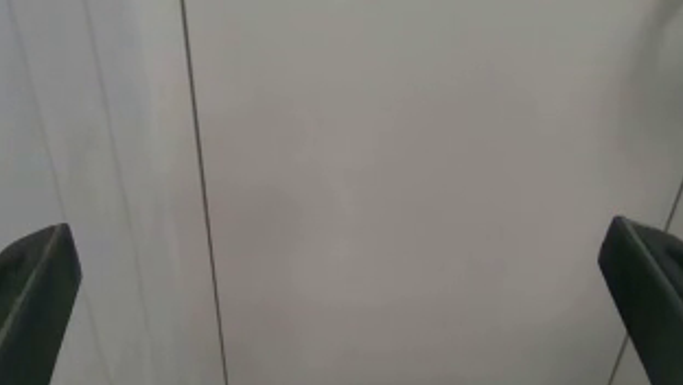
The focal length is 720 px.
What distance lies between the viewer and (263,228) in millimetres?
573

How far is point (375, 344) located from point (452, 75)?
0.26 m

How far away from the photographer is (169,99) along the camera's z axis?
1.668ft

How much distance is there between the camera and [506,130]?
547 mm

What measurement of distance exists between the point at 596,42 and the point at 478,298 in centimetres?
23.2

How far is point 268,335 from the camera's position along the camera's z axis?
24.99 inches

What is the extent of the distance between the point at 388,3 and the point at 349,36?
33 mm

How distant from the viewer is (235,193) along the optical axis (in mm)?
553

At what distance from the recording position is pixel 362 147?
0.54 metres

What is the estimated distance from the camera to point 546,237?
0.60 meters

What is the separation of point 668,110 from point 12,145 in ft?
1.52

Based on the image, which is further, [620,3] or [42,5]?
[620,3]

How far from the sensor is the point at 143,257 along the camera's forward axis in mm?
473

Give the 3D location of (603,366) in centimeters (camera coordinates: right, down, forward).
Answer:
(24.9, 16.8, 68.6)

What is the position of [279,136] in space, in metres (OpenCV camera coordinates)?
(-0.047, -0.040, 0.532)

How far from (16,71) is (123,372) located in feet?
0.70

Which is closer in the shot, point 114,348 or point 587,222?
point 114,348

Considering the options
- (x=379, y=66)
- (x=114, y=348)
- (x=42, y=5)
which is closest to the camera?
(x=42, y=5)

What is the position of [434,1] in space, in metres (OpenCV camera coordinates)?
(0.059, -0.124, 0.492)

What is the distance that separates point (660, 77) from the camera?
53.6cm

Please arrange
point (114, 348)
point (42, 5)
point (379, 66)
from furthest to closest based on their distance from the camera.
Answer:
1. point (379, 66)
2. point (114, 348)
3. point (42, 5)

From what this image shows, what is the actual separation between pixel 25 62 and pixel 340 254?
352 millimetres

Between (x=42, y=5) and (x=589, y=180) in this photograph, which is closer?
(x=42, y=5)
